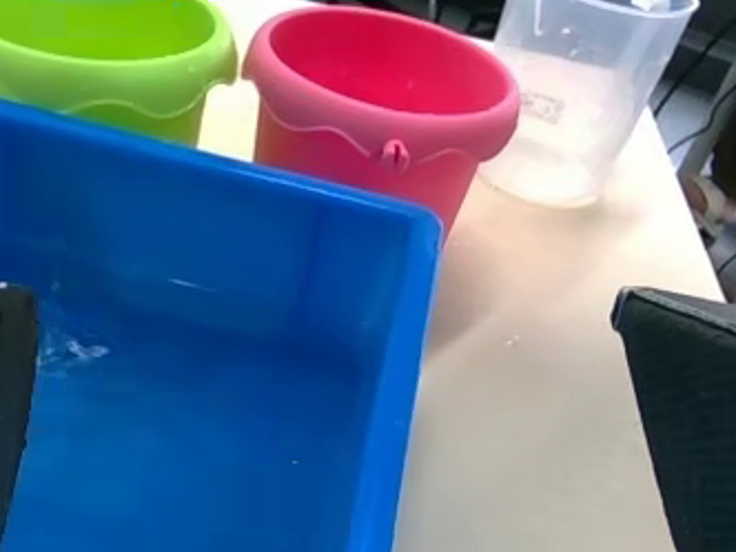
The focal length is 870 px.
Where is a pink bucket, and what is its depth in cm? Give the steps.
Location: (380, 134)
Endpoints: (246, 55), (497, 150)
Apparent span = sqrt((497 - 246)^2 + (150 - 55)^2) = 268 px
Physical span: about 10.4 cm
Distance from the camera = focal length * physical span / apparent span = 870 * 10.4 / 268 = 33.8 cm
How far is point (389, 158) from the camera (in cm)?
31.3
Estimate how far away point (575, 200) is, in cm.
49.0
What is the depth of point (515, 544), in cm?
28.4
